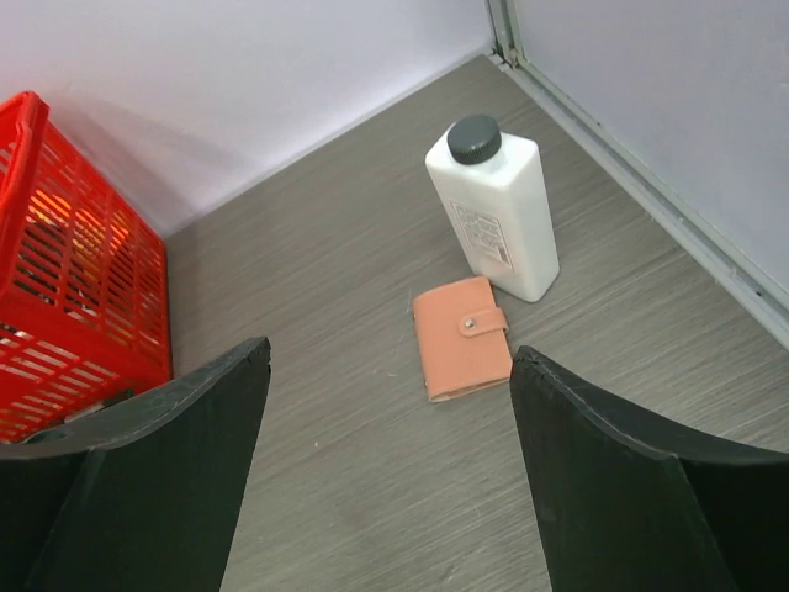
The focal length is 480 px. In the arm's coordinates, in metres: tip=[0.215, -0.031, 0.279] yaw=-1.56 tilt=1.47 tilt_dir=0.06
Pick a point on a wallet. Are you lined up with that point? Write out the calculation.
Wallet: pixel (459, 320)
Where the gripper would land if it went straight down: (531, 504)
Offset right in the picture ~ -0.038 m
Offset up in the picture ~ 0.151 m
Picture right, in the arm's axes = (cos(yaw), sin(yaw)) = (cos(-1.56), sin(-1.56)) = (0.011, -1.000)
Picture up, in the arm's axes = (-sin(yaw), cos(yaw)) = (1.000, 0.011)
Move = offset right * picture right + offset up * picture up = -0.038 * (0.011, -1.000) + 0.151 * (1.000, 0.011) = (0.151, 0.040) m
New position = tip + move = (0.215, -0.031) + (0.151, 0.040) = (0.366, 0.009) m
Length of the move = sqrt(0.151**2 + 0.040**2) = 0.156 m
Lined up (within 0.02 m)? 0.156 >= 0.02, so no
